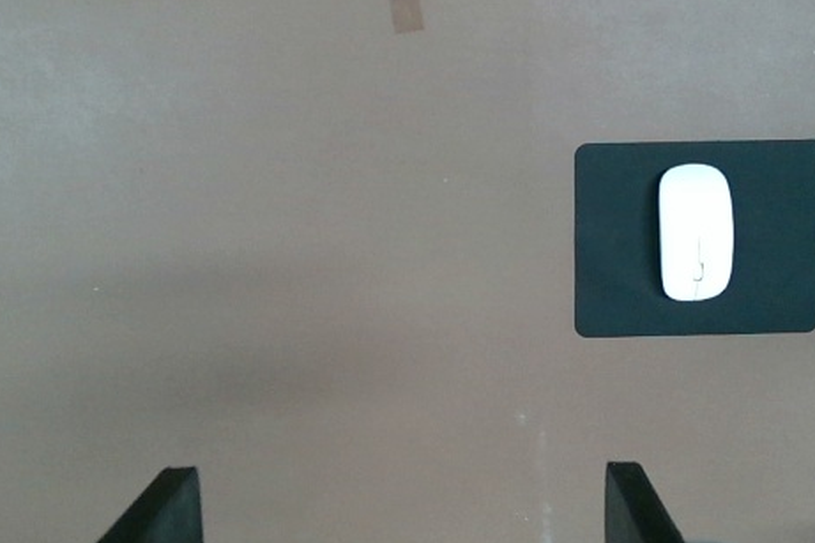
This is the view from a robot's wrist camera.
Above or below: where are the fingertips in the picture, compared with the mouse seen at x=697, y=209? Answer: The fingertips appear below the mouse seen at x=697, y=209 in the picture.
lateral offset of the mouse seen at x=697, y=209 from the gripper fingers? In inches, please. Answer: I'd say 8.2 inches to the right.
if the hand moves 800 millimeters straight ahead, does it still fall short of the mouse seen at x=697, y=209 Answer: No.
